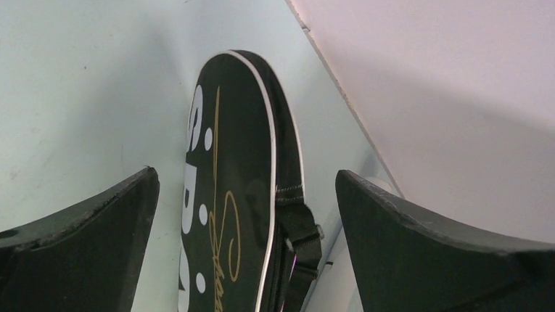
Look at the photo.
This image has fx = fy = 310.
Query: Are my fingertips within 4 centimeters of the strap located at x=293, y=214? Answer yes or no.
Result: no
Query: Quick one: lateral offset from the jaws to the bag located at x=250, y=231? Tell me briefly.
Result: Estimate: 0.3 centimeters right.
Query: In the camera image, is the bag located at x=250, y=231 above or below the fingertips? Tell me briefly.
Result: The bag located at x=250, y=231 appears below the fingertips in the camera image.
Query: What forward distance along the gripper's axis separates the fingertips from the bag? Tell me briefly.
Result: Something like 1.1 centimeters.
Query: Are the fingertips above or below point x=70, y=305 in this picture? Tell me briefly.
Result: The fingertips appear above point x=70, y=305 in the picture.
